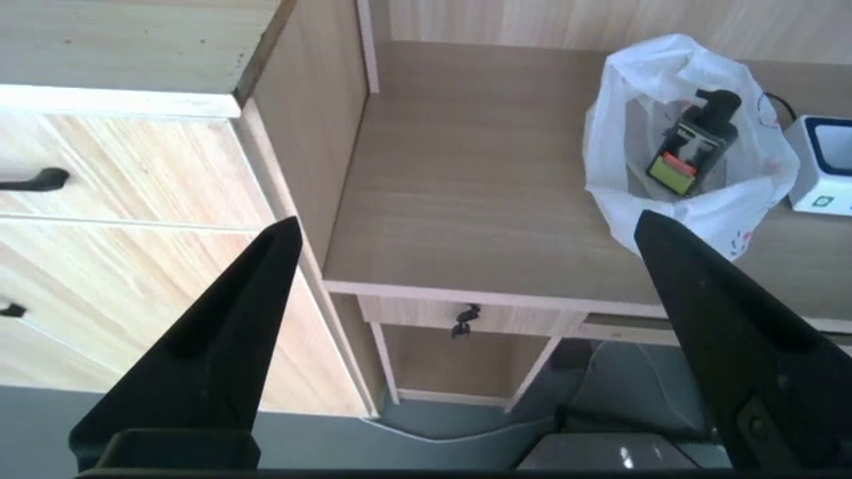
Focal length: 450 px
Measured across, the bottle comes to 6.0 cm.
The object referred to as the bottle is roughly 12.4 cm long.
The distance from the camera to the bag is 56.9 cm.
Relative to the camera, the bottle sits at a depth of 48.3 cm.
